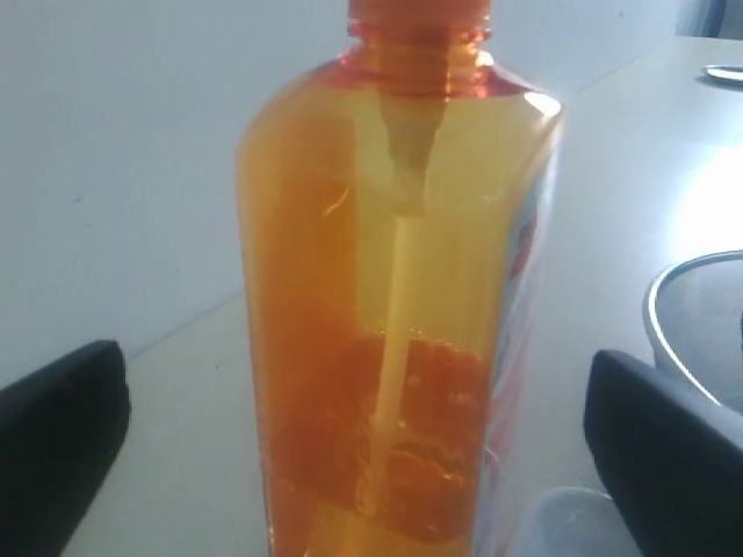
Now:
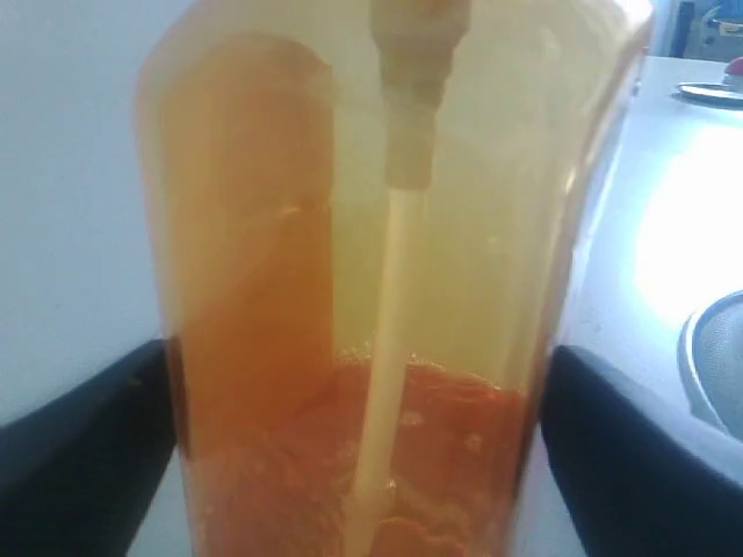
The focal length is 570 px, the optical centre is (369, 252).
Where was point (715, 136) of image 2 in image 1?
[735, 121]
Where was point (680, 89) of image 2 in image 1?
[707, 73]
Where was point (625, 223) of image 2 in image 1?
[634, 205]
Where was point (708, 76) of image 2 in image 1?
[737, 58]
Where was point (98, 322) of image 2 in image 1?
[194, 284]
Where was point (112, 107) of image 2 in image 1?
[209, 119]
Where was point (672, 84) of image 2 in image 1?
[700, 66]
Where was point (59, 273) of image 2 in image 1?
[170, 245]
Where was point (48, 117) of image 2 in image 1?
[166, 129]
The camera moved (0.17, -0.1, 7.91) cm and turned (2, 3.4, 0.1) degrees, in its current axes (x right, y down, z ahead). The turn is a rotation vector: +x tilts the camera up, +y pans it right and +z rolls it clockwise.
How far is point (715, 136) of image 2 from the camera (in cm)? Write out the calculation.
Same point in image 1: (735, 121)
Lens distortion: small
With the camera's turn undone = (735, 121) rotated by (-2, -3.4, -0.1) degrees = (686, 145)
Parallax in x = 686 − 715 = -29 px
Pixels from centre = 686 − 369 = 317 px
Depth = (focal length × move right − pixels from centre × move ahead) / parallax = (570 × 0.17 − 317 × 7.91) / (-29) = (96.9 − 2507.47) / (-29) = -2410.57 / (-29) = 83.1 cm
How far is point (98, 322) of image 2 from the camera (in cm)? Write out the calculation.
Same point in image 1: (194, 284)
Lens distortion: small
With the camera's turn undone = (194, 284) rotated by (-2, -3.4, -0.1) degrees = (156, 305)
Parallax in x = 156 − 98 = 58 px
Pixels from centre = 156 − 369 = -213 px
Depth = (focal length × move right − pixels from centre × move ahead) / parallax = (570 × 0.17 − (-213) × 7.91) / 58 = (96.9 − (-1684.83)) / 58 = 1781.73 / 58 = 30.7 cm
